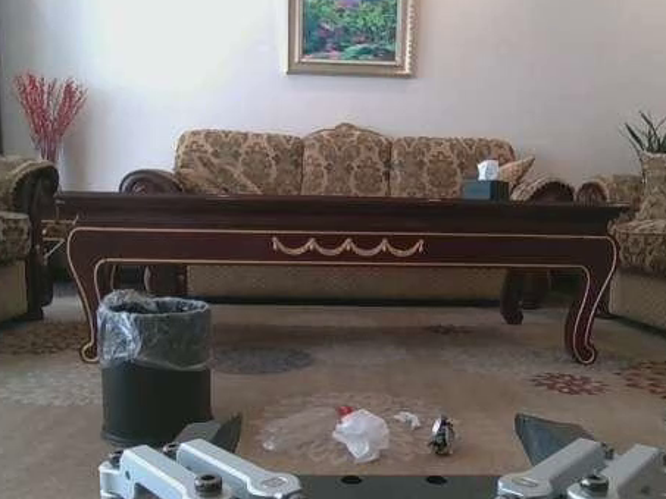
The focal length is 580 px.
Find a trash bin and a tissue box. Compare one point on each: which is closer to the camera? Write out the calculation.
Trash bin: at (155, 339), depth ~ 106.5 cm
Tissue box: at (481, 187), depth ~ 203.3 cm
Comparison: 106.5 < 203.3
Closer to the camera: trash bin
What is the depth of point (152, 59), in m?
3.583
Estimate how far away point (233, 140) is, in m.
3.399
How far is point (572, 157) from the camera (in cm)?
380.3
